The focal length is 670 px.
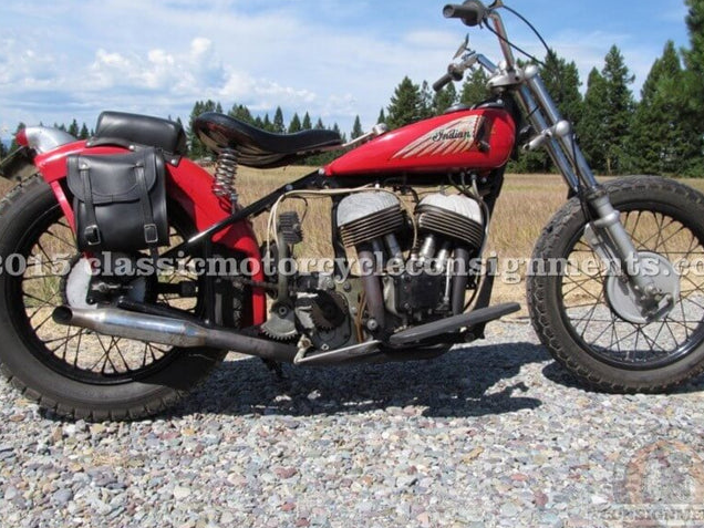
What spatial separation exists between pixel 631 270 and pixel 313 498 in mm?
2013

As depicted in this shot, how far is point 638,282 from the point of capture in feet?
11.1

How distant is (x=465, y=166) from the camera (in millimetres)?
3058

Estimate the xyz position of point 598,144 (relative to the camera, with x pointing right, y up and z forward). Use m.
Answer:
(20.73, 10.06, 56.08)

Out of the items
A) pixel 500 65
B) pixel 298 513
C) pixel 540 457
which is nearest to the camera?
pixel 298 513

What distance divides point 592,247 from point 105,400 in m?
2.45

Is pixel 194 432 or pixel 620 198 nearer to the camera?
pixel 194 432

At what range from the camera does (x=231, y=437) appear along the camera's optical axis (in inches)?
109

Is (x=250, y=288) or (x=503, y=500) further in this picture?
(x=250, y=288)

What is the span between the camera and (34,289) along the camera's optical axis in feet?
16.3

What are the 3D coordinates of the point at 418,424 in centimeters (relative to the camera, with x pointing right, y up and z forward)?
(29, -71, 293)

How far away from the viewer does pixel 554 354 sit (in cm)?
331

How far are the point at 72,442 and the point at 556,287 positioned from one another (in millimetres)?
2302

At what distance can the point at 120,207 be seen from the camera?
2.68 m

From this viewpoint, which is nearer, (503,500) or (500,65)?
(503,500)

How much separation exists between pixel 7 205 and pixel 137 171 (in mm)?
627

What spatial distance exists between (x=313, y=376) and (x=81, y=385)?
1.16m

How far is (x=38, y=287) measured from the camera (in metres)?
5.01

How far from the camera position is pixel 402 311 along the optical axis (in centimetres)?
295

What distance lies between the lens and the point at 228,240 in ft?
9.64

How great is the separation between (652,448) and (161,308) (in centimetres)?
215

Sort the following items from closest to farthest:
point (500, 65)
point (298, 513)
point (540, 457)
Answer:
point (298, 513) → point (540, 457) → point (500, 65)

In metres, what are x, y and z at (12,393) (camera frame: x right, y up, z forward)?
(-1.59, -0.61, 3.10)
